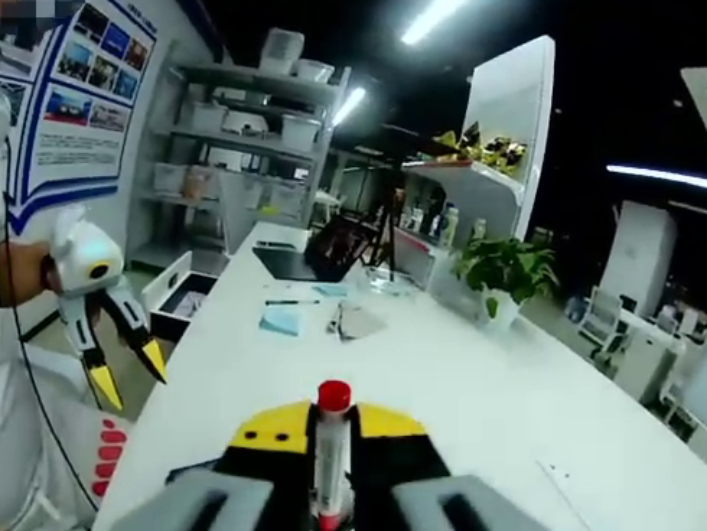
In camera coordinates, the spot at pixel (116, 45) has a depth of 104 cm.
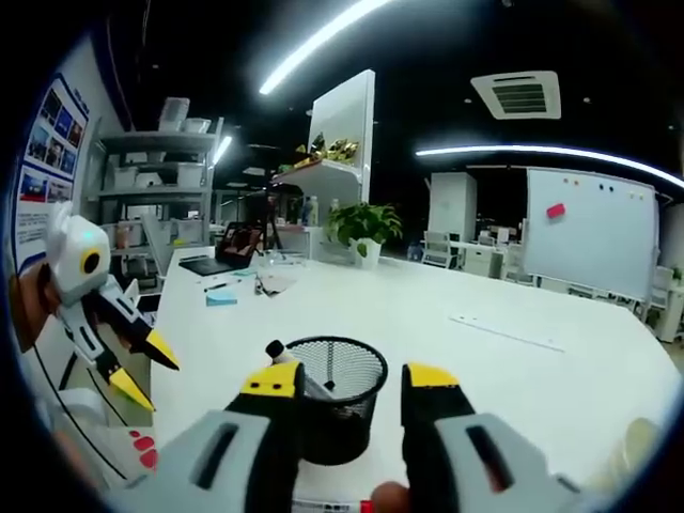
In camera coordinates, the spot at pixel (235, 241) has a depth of 98 cm.
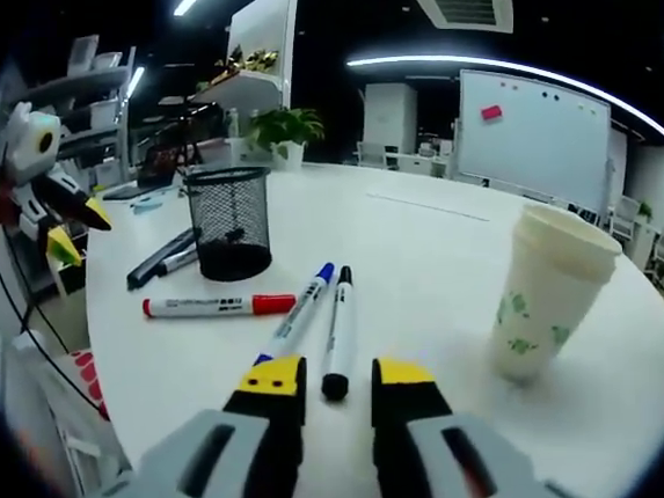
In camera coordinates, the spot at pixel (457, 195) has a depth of 65 cm.
